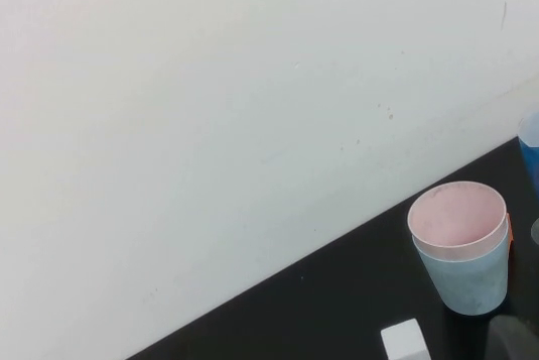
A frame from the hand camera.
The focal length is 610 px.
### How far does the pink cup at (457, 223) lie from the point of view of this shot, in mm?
Roughly 556 millimeters.

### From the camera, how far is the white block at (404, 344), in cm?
The white block at (404, 344) sits about 53 centimeters away.

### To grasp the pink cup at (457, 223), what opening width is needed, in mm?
80 millimeters, roughly.

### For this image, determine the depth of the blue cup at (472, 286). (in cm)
That's 53 centimeters.

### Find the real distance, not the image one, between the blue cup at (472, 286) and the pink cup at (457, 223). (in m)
0.06 meters or so.

